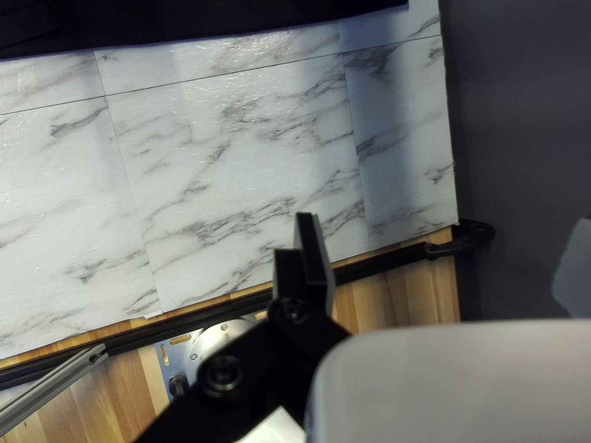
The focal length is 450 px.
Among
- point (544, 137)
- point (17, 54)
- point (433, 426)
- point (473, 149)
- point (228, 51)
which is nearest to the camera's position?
point (433, 426)

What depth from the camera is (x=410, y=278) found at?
0.707m

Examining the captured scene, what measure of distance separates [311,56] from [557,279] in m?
0.487

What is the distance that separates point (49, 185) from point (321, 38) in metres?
0.380

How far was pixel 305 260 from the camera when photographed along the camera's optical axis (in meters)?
0.120

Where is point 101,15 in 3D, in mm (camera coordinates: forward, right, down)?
(477, -213, -227)

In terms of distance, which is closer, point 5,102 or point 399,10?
point 5,102

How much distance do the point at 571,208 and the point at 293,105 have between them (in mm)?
367

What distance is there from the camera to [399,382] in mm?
72

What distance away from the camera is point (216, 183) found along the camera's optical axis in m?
0.565

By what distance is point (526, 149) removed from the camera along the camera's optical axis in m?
0.625

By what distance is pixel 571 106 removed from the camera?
0.559m

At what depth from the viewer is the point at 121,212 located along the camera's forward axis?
1.728 feet

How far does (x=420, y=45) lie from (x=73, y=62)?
0.449 m

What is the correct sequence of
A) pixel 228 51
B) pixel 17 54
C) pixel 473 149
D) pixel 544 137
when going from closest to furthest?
pixel 17 54, pixel 228 51, pixel 544 137, pixel 473 149

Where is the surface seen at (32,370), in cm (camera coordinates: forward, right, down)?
(51.0, -31.3, 17.8)

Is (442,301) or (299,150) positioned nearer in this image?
(299,150)

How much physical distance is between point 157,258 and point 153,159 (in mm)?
124

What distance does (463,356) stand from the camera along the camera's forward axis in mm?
77

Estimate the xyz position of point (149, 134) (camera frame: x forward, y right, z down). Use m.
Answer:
(0.524, -0.174, -0.105)

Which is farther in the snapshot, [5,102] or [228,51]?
[228,51]

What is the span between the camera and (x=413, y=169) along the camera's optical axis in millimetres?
668

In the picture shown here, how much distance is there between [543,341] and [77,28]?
53.2 centimetres
